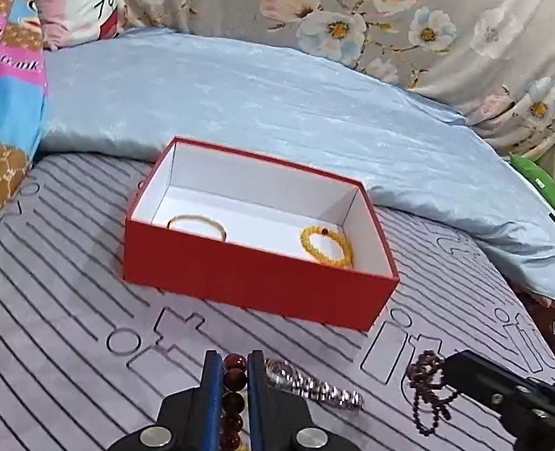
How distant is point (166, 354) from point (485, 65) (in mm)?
1380

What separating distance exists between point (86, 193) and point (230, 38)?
0.94 m

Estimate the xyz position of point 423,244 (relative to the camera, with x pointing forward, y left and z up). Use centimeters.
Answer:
(52.2, -20.6, -2.3)

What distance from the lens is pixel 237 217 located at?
1.450ft

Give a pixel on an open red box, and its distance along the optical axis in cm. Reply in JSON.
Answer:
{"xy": [257, 284], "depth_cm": 31.2}

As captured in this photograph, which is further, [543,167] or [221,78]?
[543,167]

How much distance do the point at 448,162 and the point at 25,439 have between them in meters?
0.91

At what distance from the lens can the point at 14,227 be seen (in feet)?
1.04

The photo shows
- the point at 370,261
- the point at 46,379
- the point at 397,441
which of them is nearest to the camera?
the point at 46,379

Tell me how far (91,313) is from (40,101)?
0.36m

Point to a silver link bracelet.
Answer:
[312,388]

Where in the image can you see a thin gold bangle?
(199,226)

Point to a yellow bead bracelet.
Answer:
(326, 247)

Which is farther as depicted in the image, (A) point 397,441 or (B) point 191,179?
(B) point 191,179

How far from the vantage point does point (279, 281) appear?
1.019 ft

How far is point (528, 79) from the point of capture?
1104 mm

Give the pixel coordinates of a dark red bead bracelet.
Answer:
[234,408]

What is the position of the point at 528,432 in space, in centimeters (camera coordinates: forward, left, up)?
(11.4, -10.2, -7.7)

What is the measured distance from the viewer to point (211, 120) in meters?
0.57

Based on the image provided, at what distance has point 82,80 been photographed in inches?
23.37

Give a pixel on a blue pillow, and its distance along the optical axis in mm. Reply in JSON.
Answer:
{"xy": [266, 94], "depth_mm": 793}

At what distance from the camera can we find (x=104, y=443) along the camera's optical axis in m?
0.19

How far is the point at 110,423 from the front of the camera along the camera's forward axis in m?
0.21
